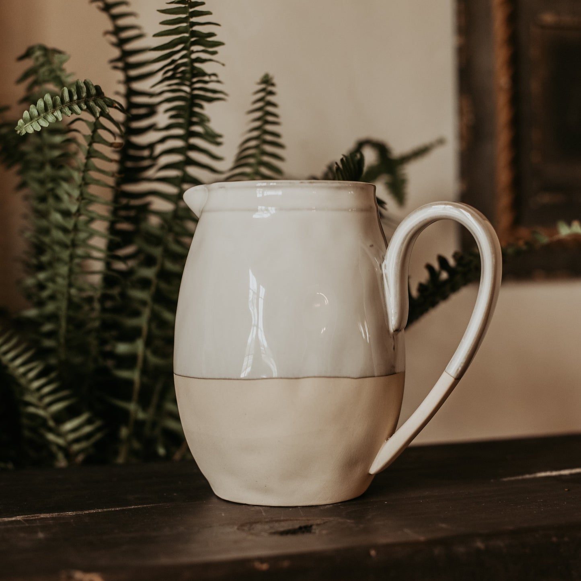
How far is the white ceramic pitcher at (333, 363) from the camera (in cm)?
47.0
